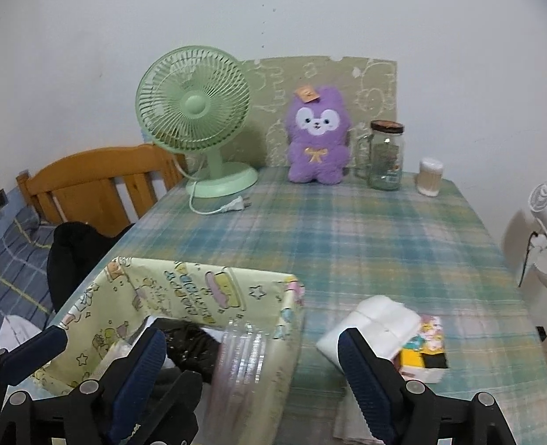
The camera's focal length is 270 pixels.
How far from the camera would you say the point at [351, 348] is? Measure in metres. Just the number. 0.096
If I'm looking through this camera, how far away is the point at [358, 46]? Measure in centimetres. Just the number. 49.3
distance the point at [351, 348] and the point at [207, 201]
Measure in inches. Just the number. 19.7
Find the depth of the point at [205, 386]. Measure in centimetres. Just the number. 21.2
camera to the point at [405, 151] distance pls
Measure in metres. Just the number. 0.597
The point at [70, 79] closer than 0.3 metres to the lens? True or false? false
